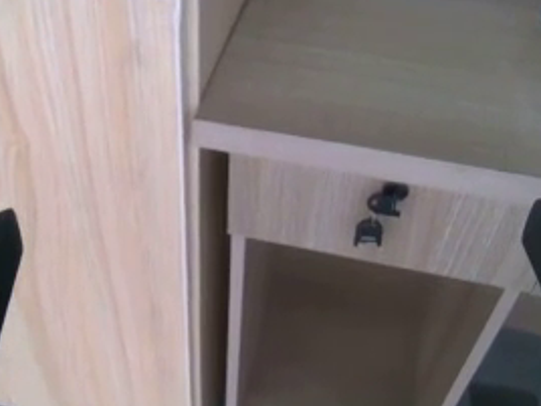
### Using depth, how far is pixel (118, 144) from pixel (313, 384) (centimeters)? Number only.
58

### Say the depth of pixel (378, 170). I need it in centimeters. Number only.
55

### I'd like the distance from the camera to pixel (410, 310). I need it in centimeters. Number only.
112

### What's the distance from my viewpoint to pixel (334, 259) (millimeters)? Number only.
1177

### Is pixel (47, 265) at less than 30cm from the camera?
no

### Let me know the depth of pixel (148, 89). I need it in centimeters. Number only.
54

